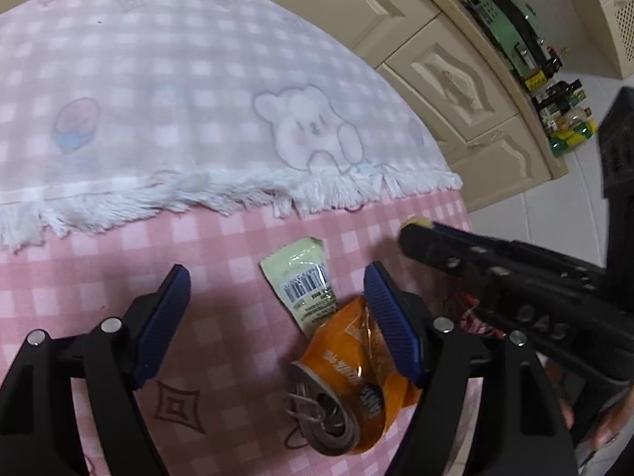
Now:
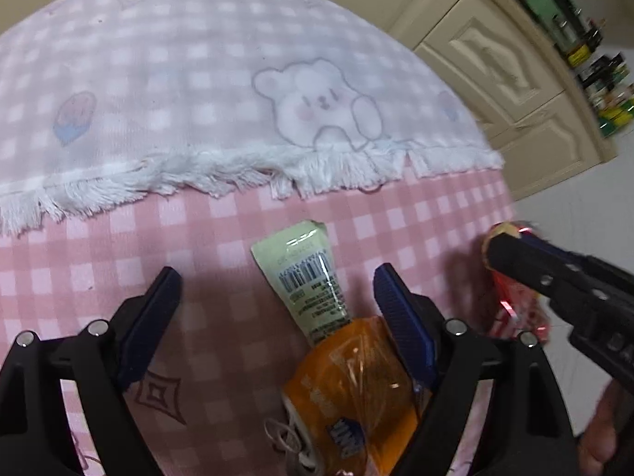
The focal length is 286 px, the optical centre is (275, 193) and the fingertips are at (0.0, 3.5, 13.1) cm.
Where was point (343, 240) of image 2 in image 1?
[334, 253]
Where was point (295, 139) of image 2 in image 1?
[291, 162]
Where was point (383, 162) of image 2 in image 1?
[366, 185]
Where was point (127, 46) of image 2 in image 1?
[130, 54]
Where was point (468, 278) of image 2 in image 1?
[434, 286]
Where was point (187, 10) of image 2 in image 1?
[189, 23]
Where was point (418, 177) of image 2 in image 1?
[392, 197]
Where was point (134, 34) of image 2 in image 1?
[137, 42]
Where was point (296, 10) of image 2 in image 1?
[288, 34]
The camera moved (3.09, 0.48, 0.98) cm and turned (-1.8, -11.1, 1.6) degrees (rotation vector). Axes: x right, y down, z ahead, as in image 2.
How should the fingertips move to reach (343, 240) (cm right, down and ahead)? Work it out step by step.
Same point in image 1: (334, 253)
Lens distortion: small
With the camera's turn undone = (334, 253) rotated by (1.8, 11.1, -1.6) degrees = (396, 245)
Parallax in x = 396 - 343 = 53 px
Pixels from centre = 396 - 275 = 121 px
Depth = (focal length * move right - pixels from centre * move ahead) / parallax = (286 * 3.09 - 121 * 0.98) / 53 = (883.74 - 118.58) / 53 = 765.16 / 53 = 14.4 cm
Right of the camera = (x - centre x) * depth / focal length = (343 - 275) * 14.4 / 286 = 3.4 cm
Down from the camera = (y - centre y) * depth / focal length = (240 - 193) * 14.4 / 286 = 2.4 cm
From the fingertips = (right, down, depth) - fingertips = (3.4, 2.4, 14.4) - (0.0, 3.5, 13.1) = (3.4, -1.1, 1.3) cm
Between the fingers? no
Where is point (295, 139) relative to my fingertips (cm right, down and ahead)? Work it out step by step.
Same point in image 1: (291, 162)
Lens distortion: small
With the camera's turn undone = (291, 162) rotated by (1.8, 11.1, -1.6) degrees = (347, 151)
Parallax in x = 347 - 295 = 52 px
Pixels from centre = 347 - 275 = 72 px
Depth = (focal length * move right - pixels from centre * move ahead) / parallax = (286 * 3.09 - 72 * 0.98) / 52 = (883.74 - 70.56) / 52 = 813.18 / 52 = 15.6 cm
Right of the camera = (x - centre x) * depth / focal length = (295 - 275) * 15.6 / 286 = 1.1 cm
Down from the camera = (y - centre y) * depth / focal length = (139 - 193) * 15.6 / 286 = -2.9 cm
From the fingertips = (right, down, depth) - fingertips = (1.1, -2.9, 15.6) - (0.0, 3.5, 13.1) = (1.1, -6.4, 2.5) cm
Between the fingers? no
